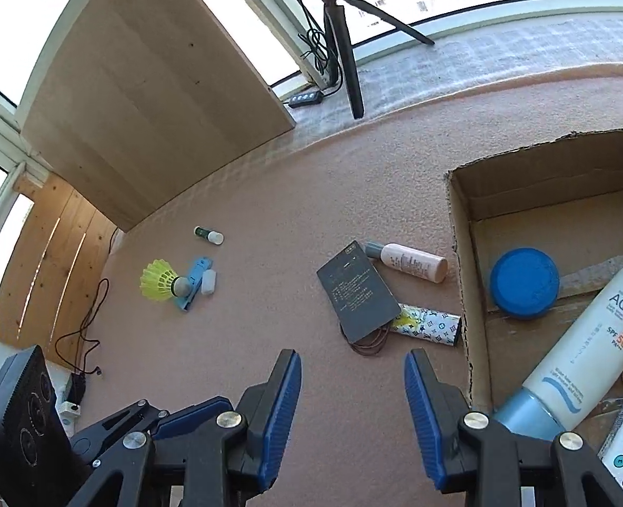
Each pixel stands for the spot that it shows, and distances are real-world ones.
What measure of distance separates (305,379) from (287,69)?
1.699 feet

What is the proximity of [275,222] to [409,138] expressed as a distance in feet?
0.602

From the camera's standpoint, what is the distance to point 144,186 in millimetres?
616

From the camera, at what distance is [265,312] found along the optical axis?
0.331m

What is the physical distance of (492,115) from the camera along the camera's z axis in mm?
281

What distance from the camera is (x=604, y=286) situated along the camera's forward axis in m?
0.145

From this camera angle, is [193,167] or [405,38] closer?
[405,38]

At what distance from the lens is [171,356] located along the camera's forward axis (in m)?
0.397

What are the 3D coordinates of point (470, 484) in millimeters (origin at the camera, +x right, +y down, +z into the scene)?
(37, 55, 57)

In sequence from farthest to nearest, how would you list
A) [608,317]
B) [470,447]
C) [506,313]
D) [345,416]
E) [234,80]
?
[234,80]
[345,416]
[506,313]
[608,317]
[470,447]

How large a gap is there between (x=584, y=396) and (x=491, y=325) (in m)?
0.087

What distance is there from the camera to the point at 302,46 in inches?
17.13

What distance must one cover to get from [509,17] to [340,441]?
60.5cm

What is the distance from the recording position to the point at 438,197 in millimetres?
276

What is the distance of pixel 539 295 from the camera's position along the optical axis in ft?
0.555

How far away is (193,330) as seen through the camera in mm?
391

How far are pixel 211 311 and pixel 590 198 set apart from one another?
0.413 metres

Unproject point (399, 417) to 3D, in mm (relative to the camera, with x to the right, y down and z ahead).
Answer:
(61, 118, 208)

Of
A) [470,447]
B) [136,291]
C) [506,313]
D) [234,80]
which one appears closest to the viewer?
[470,447]

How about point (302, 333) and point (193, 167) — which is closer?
point (302, 333)

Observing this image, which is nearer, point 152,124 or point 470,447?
point 470,447

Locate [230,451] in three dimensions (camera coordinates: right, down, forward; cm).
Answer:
(-2.2, 4.8, 6.8)

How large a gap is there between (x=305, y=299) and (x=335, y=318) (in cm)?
4.2
